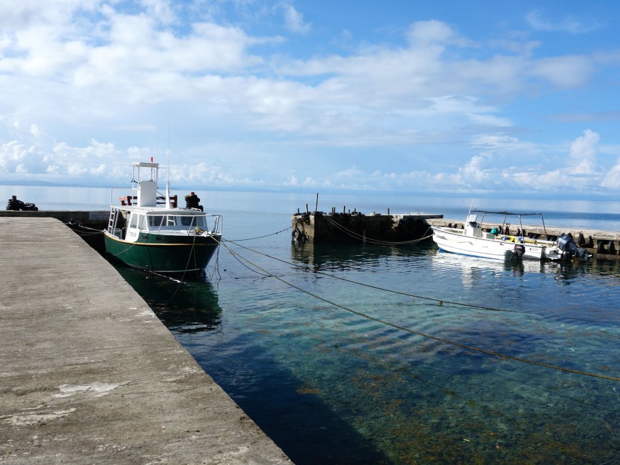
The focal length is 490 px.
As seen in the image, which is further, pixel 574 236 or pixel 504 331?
pixel 574 236

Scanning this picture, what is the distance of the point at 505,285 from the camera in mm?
23436

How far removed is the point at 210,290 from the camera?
20.3 m

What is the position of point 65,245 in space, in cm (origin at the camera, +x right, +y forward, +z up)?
(-805, 1614, -44)

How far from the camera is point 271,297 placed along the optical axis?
18.8m

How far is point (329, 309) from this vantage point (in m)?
16.9

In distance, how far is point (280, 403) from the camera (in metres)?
9.15

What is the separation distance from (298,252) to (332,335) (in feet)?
68.9

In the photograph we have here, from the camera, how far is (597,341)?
1361cm

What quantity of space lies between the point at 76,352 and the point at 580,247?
1447 inches

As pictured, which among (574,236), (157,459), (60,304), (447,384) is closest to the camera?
(157,459)

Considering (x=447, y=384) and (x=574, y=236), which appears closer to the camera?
(x=447, y=384)

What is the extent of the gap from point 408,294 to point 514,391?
8.58 m

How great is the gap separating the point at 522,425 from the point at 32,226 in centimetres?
2220

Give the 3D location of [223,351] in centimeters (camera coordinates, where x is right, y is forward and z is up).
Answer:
(-217, 1223, -298)

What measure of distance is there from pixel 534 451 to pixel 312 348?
235 inches

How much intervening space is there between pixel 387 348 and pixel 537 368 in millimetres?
3528

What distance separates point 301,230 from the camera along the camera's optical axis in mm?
39761

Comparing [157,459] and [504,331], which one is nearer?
[157,459]

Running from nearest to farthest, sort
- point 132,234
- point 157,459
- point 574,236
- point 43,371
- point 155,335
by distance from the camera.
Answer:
point 157,459, point 43,371, point 155,335, point 132,234, point 574,236

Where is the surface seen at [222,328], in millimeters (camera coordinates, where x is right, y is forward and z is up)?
(-2586, 14375, -2840)

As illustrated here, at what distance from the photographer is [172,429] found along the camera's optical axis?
426cm

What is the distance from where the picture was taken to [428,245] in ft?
139
